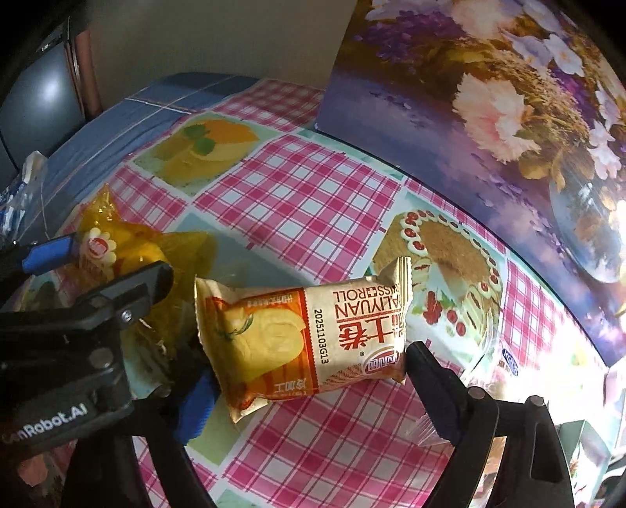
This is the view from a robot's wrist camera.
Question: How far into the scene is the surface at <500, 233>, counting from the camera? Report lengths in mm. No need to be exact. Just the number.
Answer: 182

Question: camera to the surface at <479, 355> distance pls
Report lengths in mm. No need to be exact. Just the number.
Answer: 131

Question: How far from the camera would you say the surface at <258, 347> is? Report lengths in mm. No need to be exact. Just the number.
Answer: 84

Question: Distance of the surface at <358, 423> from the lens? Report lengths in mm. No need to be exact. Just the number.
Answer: 109

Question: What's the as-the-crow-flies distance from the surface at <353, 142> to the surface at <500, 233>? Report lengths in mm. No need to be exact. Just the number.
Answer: 169

